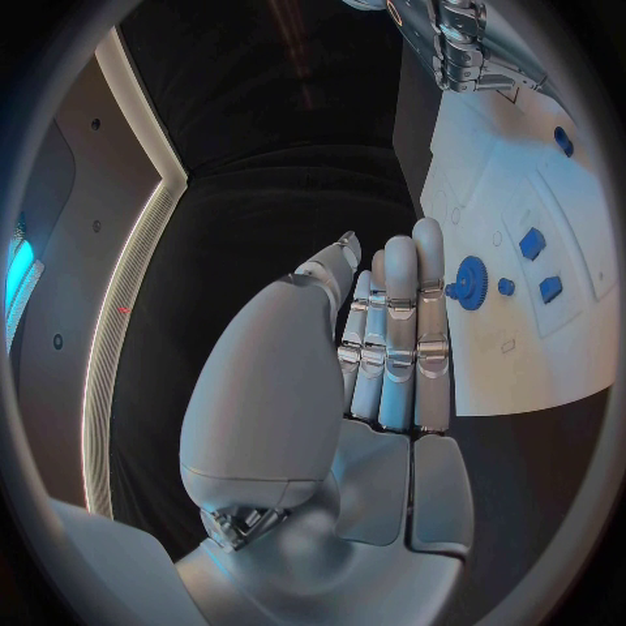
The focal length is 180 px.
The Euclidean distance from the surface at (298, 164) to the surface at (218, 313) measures 0.79 m.
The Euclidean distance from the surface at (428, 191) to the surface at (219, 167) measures 1.52 m.
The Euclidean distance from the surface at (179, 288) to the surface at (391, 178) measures 1.20 m.
